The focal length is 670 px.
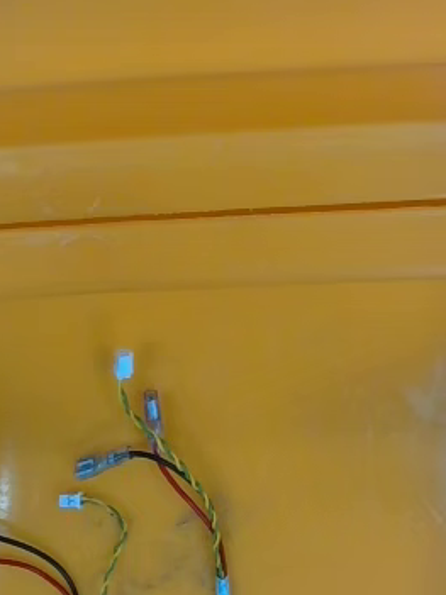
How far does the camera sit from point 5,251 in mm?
132

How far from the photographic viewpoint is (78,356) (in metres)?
0.212

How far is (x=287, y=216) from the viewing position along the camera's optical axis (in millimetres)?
131

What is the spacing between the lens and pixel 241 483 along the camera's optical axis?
0.768 ft

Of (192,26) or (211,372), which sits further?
(211,372)

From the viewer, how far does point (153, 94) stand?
0.173 metres

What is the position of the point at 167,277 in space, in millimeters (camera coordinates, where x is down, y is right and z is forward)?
(-4, -11, 135)

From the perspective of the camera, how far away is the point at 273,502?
23.8 centimetres

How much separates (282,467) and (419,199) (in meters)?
0.129

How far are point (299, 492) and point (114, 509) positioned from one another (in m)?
0.066

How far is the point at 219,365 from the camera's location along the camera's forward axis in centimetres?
21.6

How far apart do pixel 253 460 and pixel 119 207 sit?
0.129 metres

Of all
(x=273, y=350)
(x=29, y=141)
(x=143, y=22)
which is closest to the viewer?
(x=29, y=141)

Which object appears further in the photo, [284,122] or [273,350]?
[273,350]

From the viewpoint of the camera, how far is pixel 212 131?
127mm

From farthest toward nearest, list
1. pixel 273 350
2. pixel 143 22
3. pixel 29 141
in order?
pixel 273 350 > pixel 143 22 > pixel 29 141

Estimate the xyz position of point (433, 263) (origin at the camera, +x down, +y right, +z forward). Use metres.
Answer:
(-0.007, 0.042, 0.136)

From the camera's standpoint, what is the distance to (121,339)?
210 mm

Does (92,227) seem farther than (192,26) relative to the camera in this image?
No

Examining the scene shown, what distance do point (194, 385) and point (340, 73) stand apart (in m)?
0.104

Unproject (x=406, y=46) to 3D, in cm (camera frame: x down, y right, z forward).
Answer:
(-6.6, 4.8, 18.2)

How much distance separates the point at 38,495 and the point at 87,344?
63mm
